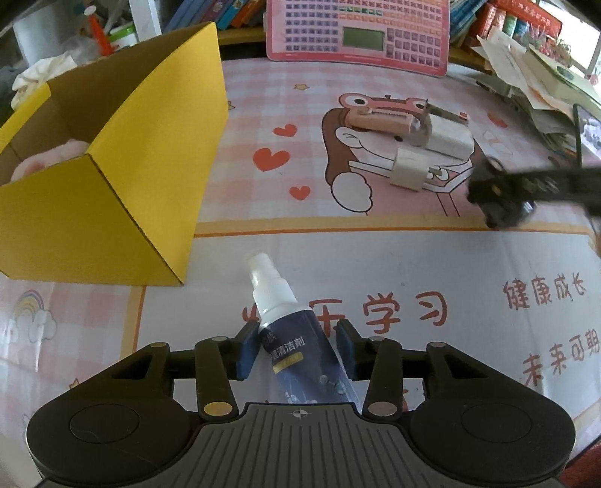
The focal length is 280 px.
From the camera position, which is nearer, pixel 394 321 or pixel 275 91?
pixel 394 321

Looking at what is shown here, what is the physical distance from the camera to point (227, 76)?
0.347 metres

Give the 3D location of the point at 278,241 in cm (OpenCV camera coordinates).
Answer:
(-1.7, -1.2, 19.9)

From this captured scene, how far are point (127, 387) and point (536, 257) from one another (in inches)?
11.94

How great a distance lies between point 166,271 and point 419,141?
0.884ft

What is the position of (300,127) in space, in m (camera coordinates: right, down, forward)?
(-0.001, -0.138, 0.270)

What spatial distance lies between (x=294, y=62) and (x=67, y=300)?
44.3 centimetres

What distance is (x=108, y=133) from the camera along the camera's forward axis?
0.088 meters

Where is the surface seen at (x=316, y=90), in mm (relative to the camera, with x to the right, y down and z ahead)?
(18, -219, 317)

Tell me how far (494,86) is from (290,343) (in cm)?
59.7

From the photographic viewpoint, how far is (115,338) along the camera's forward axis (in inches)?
6.28

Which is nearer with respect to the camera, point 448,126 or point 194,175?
point 194,175

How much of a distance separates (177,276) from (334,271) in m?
0.105

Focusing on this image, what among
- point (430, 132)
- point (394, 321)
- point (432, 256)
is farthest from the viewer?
point (430, 132)

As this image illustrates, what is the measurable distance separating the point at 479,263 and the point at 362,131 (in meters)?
0.175

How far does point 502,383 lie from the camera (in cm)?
5.9

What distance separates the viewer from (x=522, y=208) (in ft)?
0.522

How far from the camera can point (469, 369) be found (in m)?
0.073

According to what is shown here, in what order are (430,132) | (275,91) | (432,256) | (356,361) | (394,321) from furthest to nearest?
(275,91)
(430,132)
(432,256)
(394,321)
(356,361)

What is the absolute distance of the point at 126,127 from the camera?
10.0 centimetres

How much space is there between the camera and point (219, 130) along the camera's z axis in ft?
0.841

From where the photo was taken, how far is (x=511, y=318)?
16.9 cm

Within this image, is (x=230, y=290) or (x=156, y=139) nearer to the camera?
(x=156, y=139)
